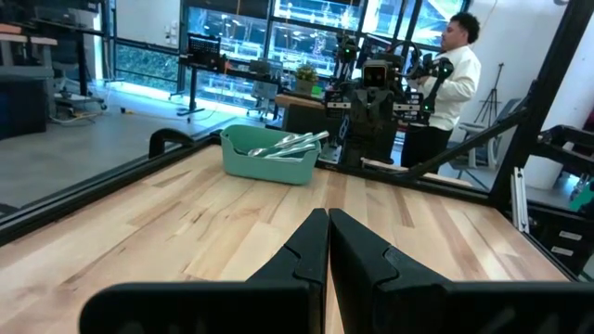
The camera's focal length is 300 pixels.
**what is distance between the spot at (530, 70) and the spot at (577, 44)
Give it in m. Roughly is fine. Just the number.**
3.7

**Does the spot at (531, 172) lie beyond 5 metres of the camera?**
No.

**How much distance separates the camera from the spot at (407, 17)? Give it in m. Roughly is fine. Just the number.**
3.8

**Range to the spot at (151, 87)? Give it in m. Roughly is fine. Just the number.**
4.4

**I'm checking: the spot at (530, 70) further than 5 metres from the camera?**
No.

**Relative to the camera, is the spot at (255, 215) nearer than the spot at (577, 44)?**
Yes.

